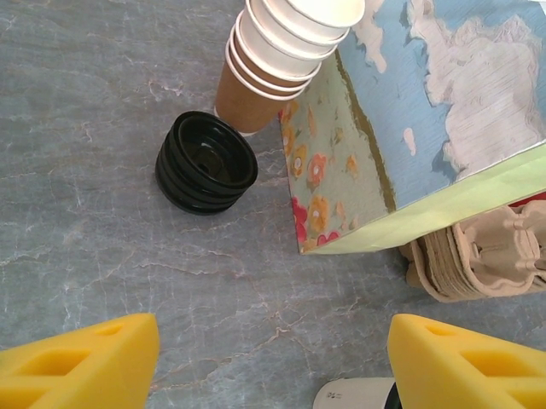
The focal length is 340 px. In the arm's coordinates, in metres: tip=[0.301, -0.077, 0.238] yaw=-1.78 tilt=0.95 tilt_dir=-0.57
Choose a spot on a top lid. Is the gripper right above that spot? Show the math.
Top lid: pixel (342, 13)
Going straight down, the gripper lands at: (155, 344)
Error right in the image ≈ 0.079 m
Error up in the image ≈ 0.225 m
Image right, in the arm's axes = (cos(yaw), sin(yaw)) = (cos(-1.78), sin(-1.78)) = (-0.208, -0.978)
Image up, in the arm's axes = (-sin(yaw), cos(yaw)) = (0.978, -0.208)
Move = error right × image right + error up × image up = 0.079 × (-0.208, -0.978) + 0.225 × (0.978, -0.208) = (0.204, -0.124) m
Goal = tip + move = (0.301, -0.077) + (0.204, -0.124) = (0.505, -0.201) m
Distance to move = √(0.204² + (-0.124)²) = 0.239 m
Lined up (within 0.02 m)? 0.239 ≥ 0.02, so no
